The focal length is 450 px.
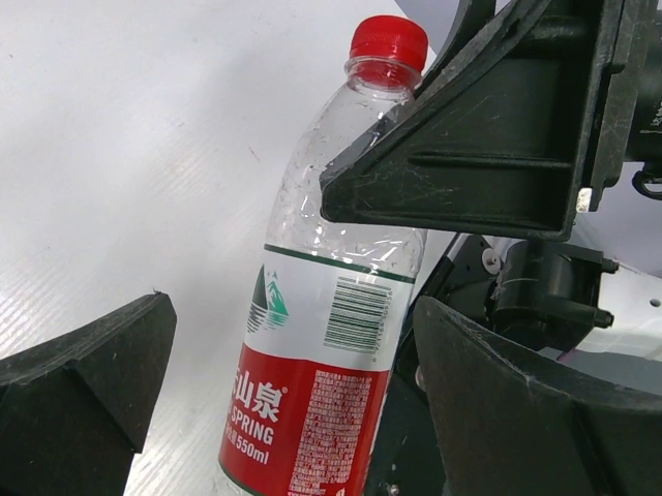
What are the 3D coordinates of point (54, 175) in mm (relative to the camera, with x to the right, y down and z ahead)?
(-195, -51, 304)

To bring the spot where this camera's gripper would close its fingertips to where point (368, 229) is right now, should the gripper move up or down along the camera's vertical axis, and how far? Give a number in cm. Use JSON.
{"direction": "up", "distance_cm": 2.5}

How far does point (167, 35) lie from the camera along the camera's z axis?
0.374 m

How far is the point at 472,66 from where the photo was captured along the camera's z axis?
0.142 meters

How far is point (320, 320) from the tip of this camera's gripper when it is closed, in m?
0.012

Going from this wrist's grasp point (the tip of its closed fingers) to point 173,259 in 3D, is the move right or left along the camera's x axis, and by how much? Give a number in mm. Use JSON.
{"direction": "left", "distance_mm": 107}

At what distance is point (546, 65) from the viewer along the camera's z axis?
0.144m

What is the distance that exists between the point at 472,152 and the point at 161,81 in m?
0.301

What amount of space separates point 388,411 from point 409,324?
0.085 meters

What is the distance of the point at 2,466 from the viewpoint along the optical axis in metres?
0.064

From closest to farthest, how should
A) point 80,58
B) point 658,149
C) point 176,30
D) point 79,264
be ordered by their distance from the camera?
point 658,149
point 79,264
point 80,58
point 176,30

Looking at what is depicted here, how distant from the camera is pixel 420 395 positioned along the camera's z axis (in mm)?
432

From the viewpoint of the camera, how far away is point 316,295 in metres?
0.154

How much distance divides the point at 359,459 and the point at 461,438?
0.069 metres

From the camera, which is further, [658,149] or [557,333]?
[557,333]

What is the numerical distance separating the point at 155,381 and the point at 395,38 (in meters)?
0.150

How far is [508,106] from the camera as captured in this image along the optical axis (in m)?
0.148

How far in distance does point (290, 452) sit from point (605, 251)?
703mm

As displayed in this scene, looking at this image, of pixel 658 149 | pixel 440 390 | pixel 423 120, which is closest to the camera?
pixel 440 390

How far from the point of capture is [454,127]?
15.1 cm

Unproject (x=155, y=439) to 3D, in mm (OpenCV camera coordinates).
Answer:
(-122, 134, 303)

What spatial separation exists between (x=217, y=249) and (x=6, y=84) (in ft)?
0.615

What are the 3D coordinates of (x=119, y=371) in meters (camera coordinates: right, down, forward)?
(-0.051, 0.030, 0.104)

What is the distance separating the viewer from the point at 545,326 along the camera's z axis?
35.7cm

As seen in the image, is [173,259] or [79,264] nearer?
[79,264]

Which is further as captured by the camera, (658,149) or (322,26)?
(322,26)

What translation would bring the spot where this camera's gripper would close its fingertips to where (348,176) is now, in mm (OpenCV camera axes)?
(19, -43, 6)
